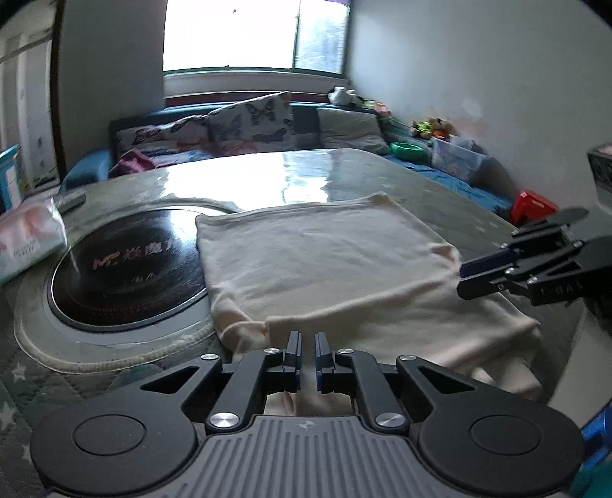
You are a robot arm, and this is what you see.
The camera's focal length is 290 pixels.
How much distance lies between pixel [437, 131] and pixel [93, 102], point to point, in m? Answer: 2.65
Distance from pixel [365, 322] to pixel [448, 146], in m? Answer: 2.14
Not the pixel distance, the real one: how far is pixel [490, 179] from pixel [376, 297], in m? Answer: 2.27
